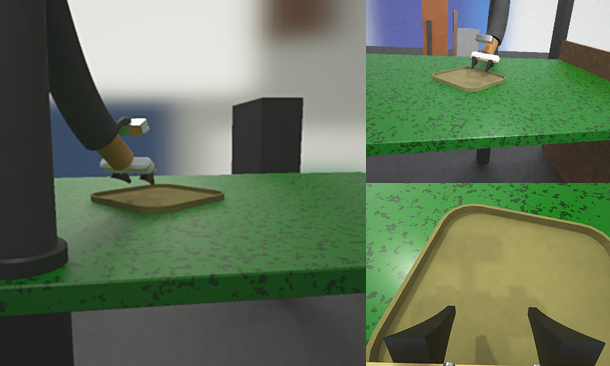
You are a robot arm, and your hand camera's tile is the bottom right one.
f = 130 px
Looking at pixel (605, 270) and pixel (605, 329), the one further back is pixel (605, 270).
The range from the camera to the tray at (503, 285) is 0.143 m.
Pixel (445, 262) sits 0.155 m from the camera.
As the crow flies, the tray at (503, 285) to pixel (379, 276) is 0.139 m.
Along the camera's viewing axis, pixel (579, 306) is 0.134 m out.
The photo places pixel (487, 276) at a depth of 0.147 m.
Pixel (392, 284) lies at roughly 0.145 m from the camera.
